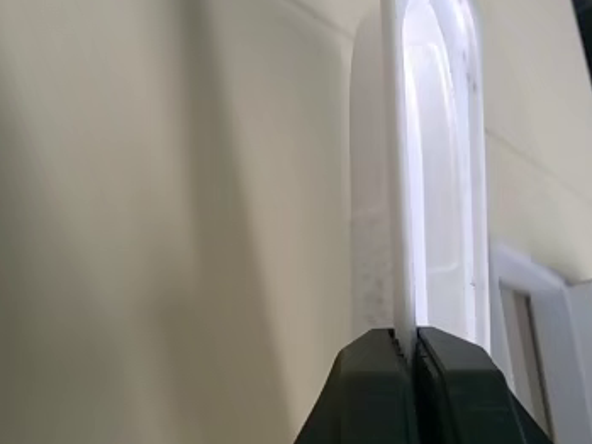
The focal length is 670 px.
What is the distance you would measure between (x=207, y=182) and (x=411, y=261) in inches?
3.35

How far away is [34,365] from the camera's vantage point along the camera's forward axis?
12.0 centimetres

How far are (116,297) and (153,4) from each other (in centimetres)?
8.0

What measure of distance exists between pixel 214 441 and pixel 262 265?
0.049 m

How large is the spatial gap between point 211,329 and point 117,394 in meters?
0.030

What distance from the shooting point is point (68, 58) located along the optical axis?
15.0 cm

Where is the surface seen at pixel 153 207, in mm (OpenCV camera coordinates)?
(-32, -3, 153)

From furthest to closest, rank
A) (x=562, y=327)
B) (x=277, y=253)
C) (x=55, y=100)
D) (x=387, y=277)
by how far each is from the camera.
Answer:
(x=562, y=327) → (x=277, y=253) → (x=55, y=100) → (x=387, y=277)

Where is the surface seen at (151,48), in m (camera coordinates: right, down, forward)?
(-0.035, -0.042, 0.171)

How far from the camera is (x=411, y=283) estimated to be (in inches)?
3.72

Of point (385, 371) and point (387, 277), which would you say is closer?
point (385, 371)

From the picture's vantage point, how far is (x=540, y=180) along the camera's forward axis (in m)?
0.417

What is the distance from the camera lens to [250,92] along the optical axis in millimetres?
196

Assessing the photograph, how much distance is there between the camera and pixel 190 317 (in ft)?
0.496

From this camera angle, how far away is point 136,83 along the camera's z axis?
0.162 m

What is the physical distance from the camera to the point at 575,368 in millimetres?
337

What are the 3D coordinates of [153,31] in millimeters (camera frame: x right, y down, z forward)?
(-35, -47, 173)

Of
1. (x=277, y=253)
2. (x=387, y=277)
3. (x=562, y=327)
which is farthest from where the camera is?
(x=562, y=327)

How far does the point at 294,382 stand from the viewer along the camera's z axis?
0.170m

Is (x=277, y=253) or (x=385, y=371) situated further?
(x=277, y=253)

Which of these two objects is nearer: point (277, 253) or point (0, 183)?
point (0, 183)

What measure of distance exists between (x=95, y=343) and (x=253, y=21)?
0.387 feet

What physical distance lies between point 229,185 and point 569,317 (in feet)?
0.802
